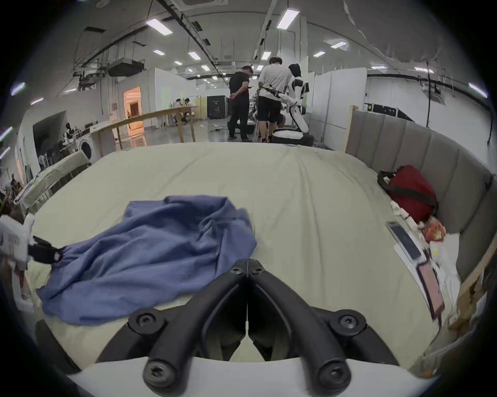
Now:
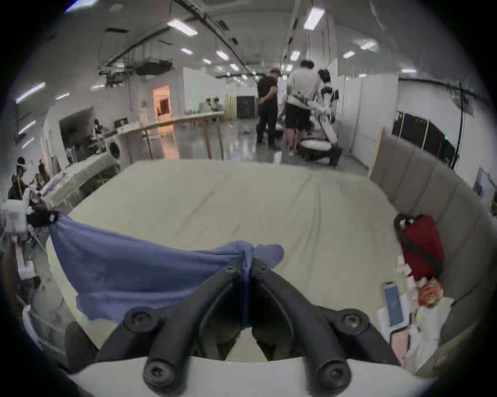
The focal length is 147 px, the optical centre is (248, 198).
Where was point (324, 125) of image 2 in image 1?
[295, 115]
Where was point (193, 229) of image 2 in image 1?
[173, 191]
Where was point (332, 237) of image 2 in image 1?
[324, 188]
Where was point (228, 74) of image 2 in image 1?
[199, 76]
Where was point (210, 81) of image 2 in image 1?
[181, 82]
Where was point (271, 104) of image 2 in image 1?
[243, 98]
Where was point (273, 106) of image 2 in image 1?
[245, 100]
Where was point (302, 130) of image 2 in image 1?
[273, 123]
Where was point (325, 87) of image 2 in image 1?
[296, 80]
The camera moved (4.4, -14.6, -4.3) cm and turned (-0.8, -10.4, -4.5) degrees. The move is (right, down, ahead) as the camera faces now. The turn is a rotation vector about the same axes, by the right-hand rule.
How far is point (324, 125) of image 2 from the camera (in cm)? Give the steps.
In image 1: (295, 115)
Lens distortion: too large to triangulate
Estimated depth ≈ 193.0 cm
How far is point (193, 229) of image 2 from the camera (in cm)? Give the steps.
In image 1: (173, 191)
Lens distortion: too large to triangulate
Estimated depth ≈ 47.6 cm
